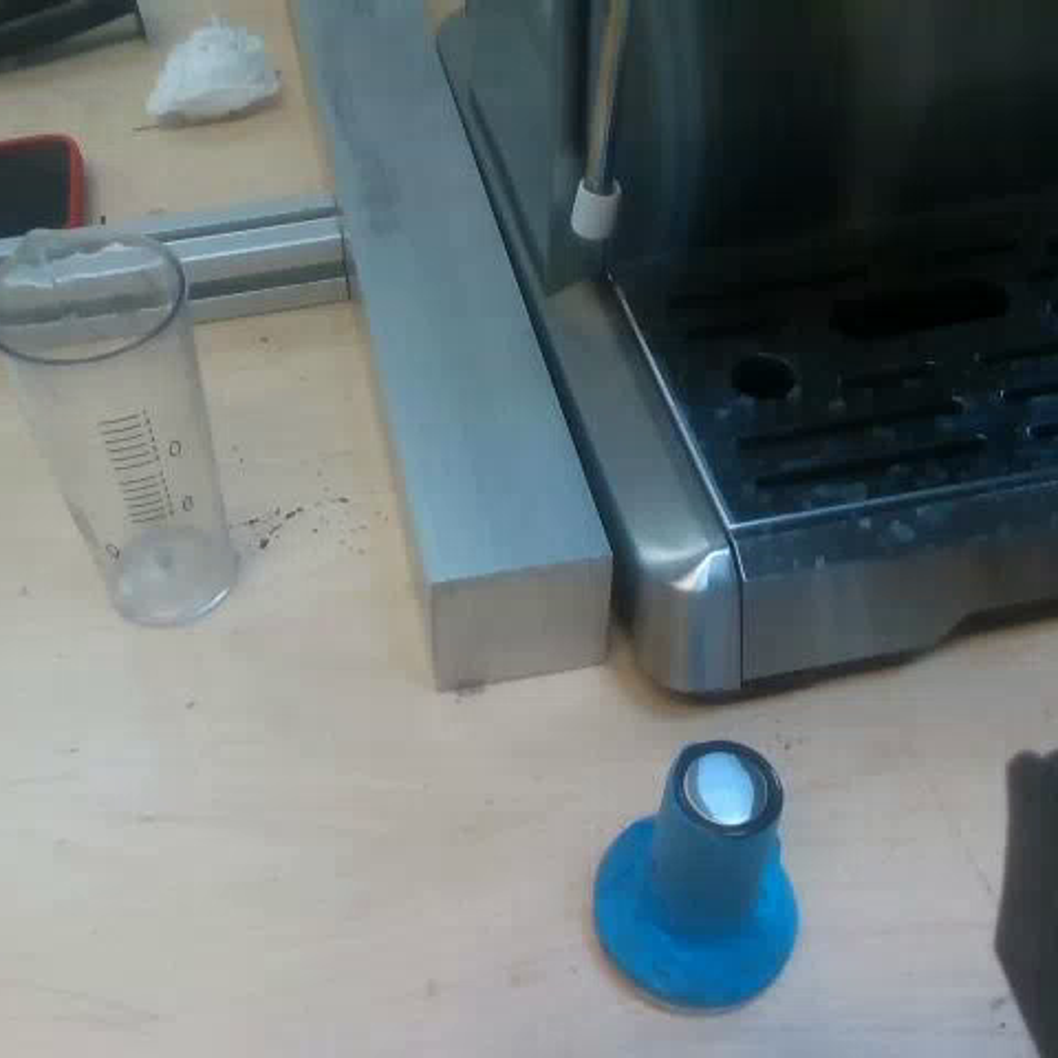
Query: The blue tamper located at (695, 884) less wide than 0.02 m? (Y/N)
Result: N
Query: How far would I have to move to get from the blue tamper located at (695, 884) to the espresso machine located at (847, 441) in a straight line in meters? Roughly is fine.
Result: about 0.14 m
Query: Range to the blue tamper located at (695, 884) in meters? Roughly is fine.
Result: about 0.30 m
